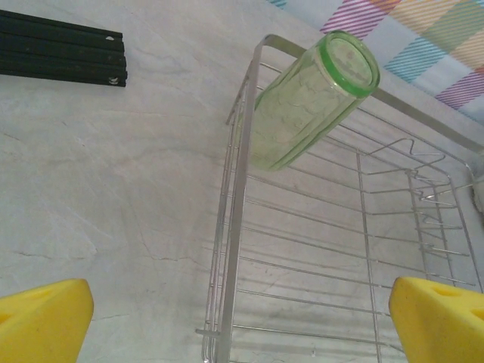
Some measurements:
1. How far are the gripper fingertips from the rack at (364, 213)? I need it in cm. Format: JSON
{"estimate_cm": 37.0}
